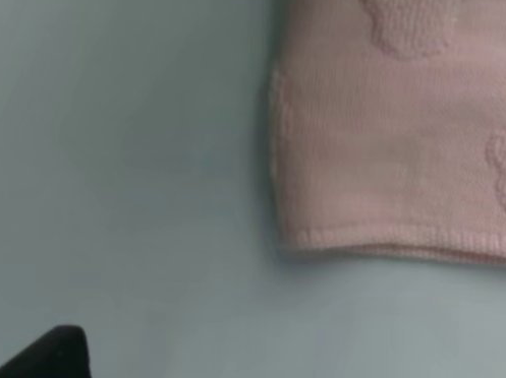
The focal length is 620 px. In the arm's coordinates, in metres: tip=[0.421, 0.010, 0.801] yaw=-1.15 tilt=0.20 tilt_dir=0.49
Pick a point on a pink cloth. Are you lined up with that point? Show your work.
Pink cloth: pixel (449, 75)
Spot straight below the gripper: (303, 251)
Error right in the picture ≈ 0.040 m
Error up in the picture ≈ 0.049 m
Picture right, in the arm's axes = (cos(yaw), sin(yaw)) = (cos(-1.15), sin(-1.15)) = (0.408, -0.913)
Picture up, in the arm's axes = (-sin(yaw), cos(yaw)) = (0.913, 0.408)
Move = error right · picture right + error up · picture up = 0.040 · (0.408, -0.913) + 0.049 · (0.913, 0.408) = (0.061, -0.017) m
Goal = tip + move = (0.421, 0.010) + (0.061, -0.017) = (0.482, -0.007) m
Length of the move = √(0.061² + (-0.017)²) = 0.063 m
Lined up (within 0.02 m)? 0.063 ≥ 0.02, so no
